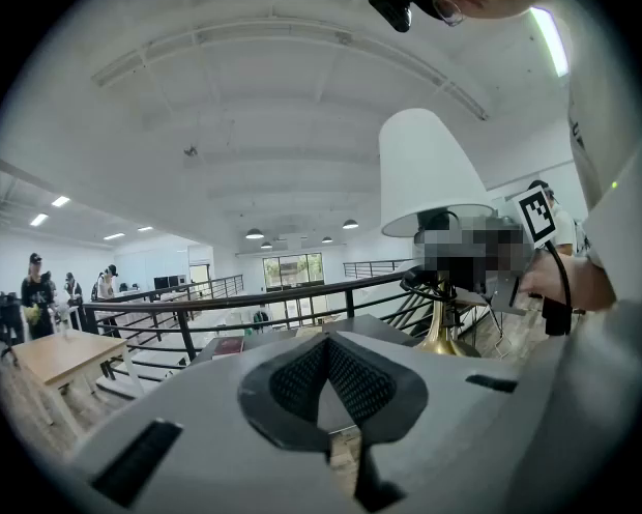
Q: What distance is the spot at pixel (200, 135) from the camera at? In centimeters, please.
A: 206.2 centimeters, roughly.
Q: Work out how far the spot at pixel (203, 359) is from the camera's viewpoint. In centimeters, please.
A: Close to 66.3 centimeters.
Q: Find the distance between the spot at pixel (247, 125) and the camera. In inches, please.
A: Somewhere near 88.0 inches.
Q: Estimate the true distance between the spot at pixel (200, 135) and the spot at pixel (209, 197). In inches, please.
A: It comes to 99.9 inches.
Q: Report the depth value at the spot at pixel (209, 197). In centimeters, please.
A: Approximately 421.9 centimeters.
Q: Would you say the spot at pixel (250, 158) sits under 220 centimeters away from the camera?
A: nope
